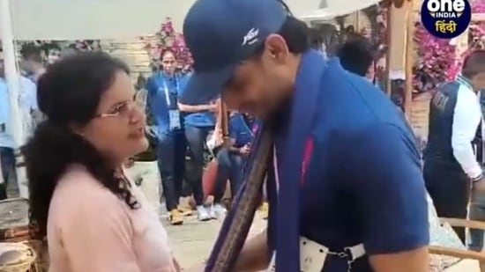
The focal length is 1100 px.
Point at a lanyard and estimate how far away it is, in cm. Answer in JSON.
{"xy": [275, 168], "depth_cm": 249.3}
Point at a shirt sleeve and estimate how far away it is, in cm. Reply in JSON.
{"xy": [388, 190], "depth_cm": 229.5}
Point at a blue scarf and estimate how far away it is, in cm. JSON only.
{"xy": [296, 159], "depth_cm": 237.1}
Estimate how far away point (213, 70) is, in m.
2.373
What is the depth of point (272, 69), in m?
2.374
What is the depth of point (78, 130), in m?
2.635
